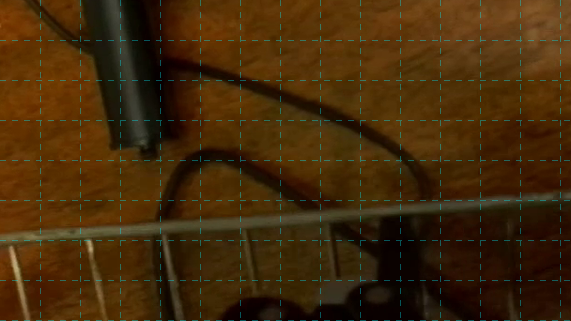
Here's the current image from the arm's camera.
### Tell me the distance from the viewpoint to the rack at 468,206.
about 7.8 inches

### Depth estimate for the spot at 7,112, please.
about 9.5 inches

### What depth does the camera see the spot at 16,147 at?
about 9.5 inches

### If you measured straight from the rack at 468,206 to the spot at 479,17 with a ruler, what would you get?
about 2.2 inches

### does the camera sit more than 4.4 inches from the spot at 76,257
yep

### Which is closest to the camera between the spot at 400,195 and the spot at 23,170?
the spot at 400,195

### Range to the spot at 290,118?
about 8.4 inches

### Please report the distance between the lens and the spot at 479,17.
about 7.7 inches

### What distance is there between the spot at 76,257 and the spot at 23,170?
about 1.3 inches

